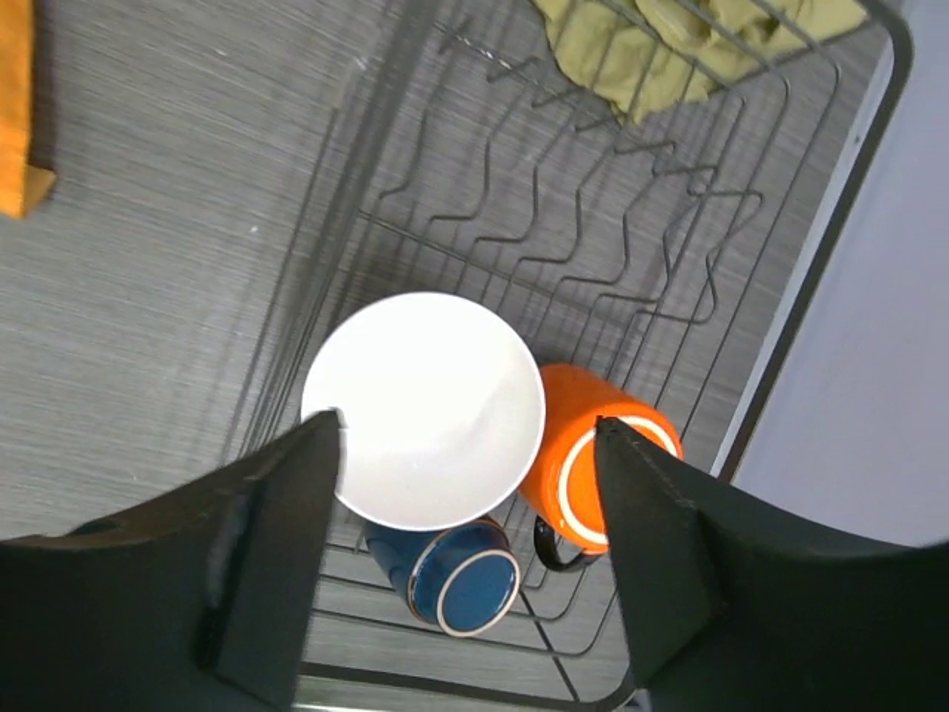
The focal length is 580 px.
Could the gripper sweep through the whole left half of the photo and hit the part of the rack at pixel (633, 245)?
No
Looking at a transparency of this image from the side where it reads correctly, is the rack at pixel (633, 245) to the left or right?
Right
